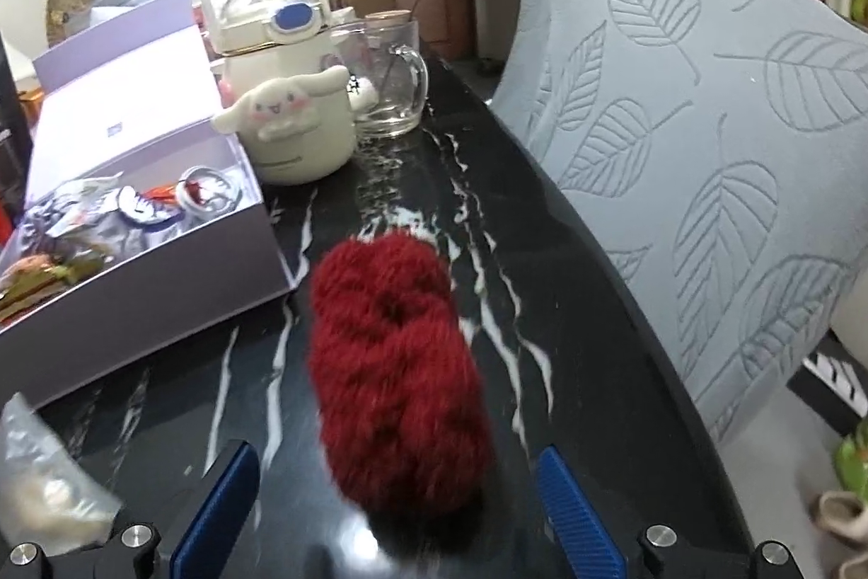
Advising a photographer using on-camera flash on two matching objects: which risks being underexposed, the fuzzy red yarn roll or the white character kettle?
Answer:
The white character kettle
If the screen darkens row by row starting at the top, which of the white character kettle or the fuzzy red yarn roll goes dark first?
Answer:
The white character kettle
If each object's y is its pixel distance from the top edge of the image, which is nearer zero, the white character kettle or the fuzzy red yarn roll?
Answer:
The white character kettle
